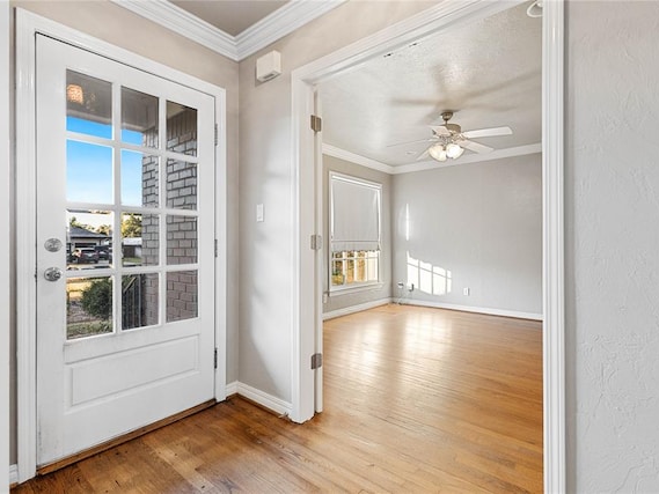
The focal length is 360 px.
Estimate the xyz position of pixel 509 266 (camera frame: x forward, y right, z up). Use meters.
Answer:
(5.29, 2.67, -0.29)

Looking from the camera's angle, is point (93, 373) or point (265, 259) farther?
point (265, 259)

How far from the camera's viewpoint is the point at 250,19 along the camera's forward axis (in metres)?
2.21

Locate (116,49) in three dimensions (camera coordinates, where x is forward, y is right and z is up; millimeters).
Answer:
(1936, -1151, 1071)

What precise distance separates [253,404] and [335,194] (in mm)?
3591

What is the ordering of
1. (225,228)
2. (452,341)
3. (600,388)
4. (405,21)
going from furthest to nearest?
1. (452,341)
2. (225,228)
3. (405,21)
4. (600,388)

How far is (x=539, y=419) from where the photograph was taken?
215 cm

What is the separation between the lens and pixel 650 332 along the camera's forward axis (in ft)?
3.71

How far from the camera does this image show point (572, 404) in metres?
1.26

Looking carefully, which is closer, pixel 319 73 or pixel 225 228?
pixel 319 73

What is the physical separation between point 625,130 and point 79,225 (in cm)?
236

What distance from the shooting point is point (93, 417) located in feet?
6.04

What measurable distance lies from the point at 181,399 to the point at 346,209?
392 centimetres

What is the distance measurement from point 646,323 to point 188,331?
7.24ft

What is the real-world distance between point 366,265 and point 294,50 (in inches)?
168

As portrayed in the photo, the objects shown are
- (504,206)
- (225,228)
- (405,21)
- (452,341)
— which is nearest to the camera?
(405,21)

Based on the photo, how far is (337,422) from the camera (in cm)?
212

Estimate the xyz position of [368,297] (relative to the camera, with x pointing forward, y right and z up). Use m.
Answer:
(6.03, 0.67, -0.86)

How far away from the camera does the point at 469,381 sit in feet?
9.14

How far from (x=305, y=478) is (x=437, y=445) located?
726 millimetres

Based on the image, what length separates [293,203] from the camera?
2130 mm

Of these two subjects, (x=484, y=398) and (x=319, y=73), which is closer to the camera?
(x=319, y=73)

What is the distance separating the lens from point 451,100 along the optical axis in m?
3.50
